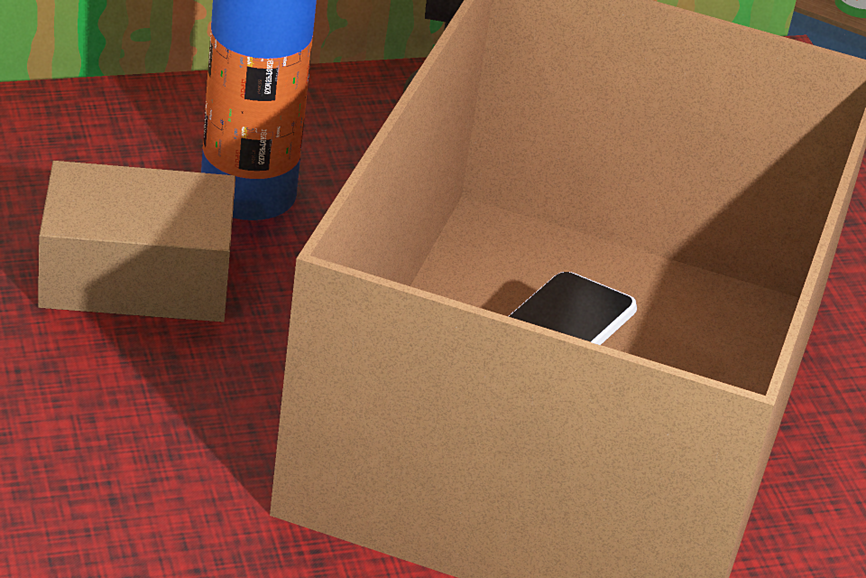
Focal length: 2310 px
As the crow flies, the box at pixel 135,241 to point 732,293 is 0.47 m.
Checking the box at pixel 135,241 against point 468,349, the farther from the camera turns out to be the box at pixel 135,241.
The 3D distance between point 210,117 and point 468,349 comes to 0.43 m.
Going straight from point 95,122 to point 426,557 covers 0.54 m.
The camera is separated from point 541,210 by 1.82 m.
